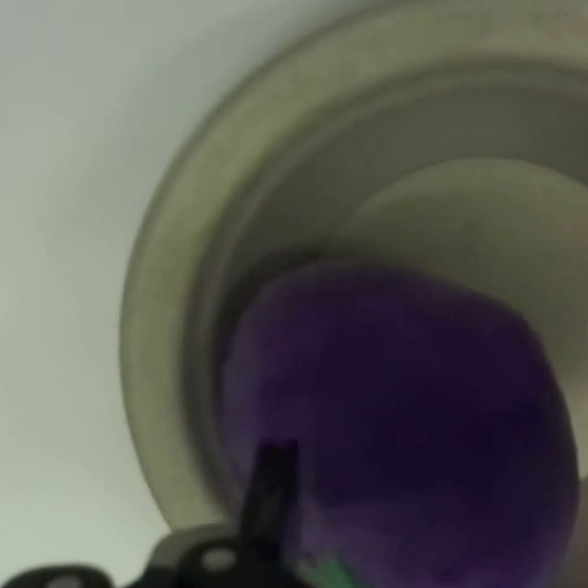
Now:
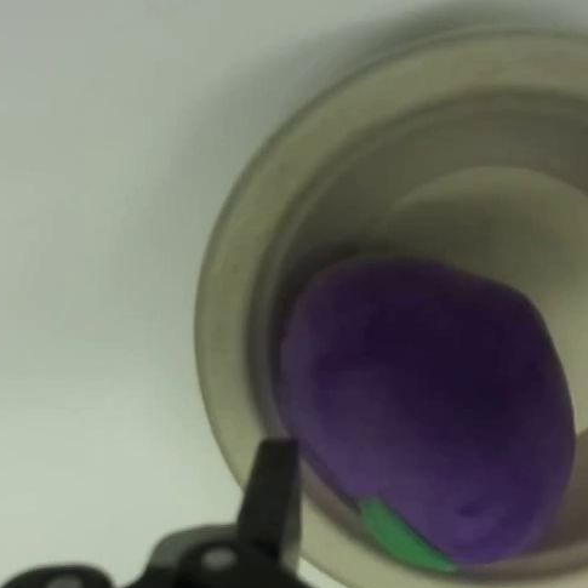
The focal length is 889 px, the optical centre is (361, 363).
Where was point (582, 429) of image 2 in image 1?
[586, 474]
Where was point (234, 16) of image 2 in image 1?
out of view
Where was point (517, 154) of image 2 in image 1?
[511, 141]
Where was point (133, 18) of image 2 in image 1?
out of view
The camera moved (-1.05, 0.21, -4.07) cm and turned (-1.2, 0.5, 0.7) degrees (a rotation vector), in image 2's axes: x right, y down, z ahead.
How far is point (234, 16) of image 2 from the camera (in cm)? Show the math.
Match in image 1: out of view, so can't triangulate
Depth by eye ≈ 23.7 cm
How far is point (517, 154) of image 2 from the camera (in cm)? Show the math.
Match in image 1: (511, 141)
Lens distortion: small
With the camera's turn undone = (511, 141) rotated by (1.2, -0.5, -0.7) degrees = (501, 120)
Shift in y = 120 - 154 = -34 px
Pixels from centre = 120 - 363 = -243 px
Depth = (focal length * move down - pixels from centre * move ahead) / shift = (889 * 0.21 - (-243) * (-4.07)) / (-34) = (186.69 - 989.01) / (-34) = -802.32 / (-34) = 23.6 cm
